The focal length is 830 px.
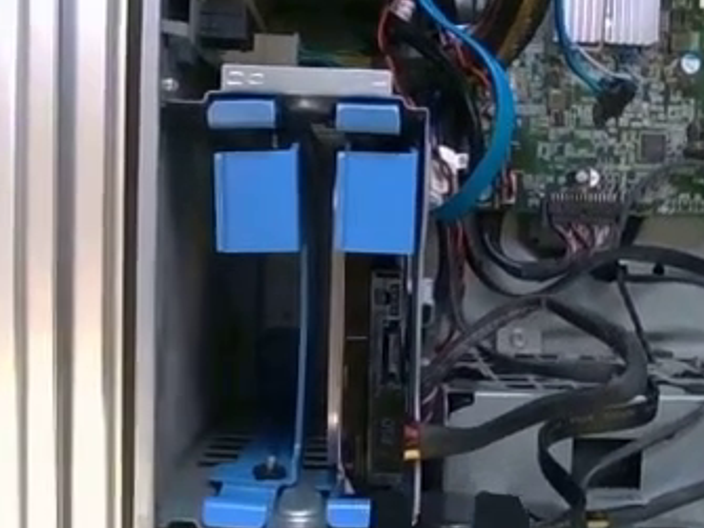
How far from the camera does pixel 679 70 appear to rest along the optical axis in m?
0.343

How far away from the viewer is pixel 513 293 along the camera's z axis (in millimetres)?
355

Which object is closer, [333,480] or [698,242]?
[333,480]

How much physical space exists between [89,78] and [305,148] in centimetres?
18.6

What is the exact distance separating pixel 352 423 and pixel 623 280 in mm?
169

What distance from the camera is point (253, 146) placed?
21.9 cm

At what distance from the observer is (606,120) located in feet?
1.139

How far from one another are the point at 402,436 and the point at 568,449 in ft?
0.262

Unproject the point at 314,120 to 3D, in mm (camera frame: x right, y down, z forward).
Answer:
(-10, -38, 225)

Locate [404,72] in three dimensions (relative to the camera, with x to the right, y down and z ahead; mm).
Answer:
(18, -65, 284)

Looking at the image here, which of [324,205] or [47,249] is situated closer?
[324,205]

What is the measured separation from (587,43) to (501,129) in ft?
0.402

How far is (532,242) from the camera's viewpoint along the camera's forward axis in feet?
1.170

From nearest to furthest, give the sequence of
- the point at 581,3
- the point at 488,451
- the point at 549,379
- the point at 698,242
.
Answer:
the point at 488,451, the point at 549,379, the point at 581,3, the point at 698,242

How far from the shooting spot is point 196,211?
266 mm

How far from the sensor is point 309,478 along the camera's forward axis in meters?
0.247

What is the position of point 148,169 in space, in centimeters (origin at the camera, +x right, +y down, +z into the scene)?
(-5.0, -2.3, 20.5)

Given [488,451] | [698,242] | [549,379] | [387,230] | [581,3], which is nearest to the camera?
[387,230]

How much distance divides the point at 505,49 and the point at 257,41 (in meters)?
0.089

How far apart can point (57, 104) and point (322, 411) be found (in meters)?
0.203

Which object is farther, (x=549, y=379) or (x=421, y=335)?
(x=549, y=379)

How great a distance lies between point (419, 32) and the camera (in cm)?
27.1

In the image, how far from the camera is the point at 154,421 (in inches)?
8.34
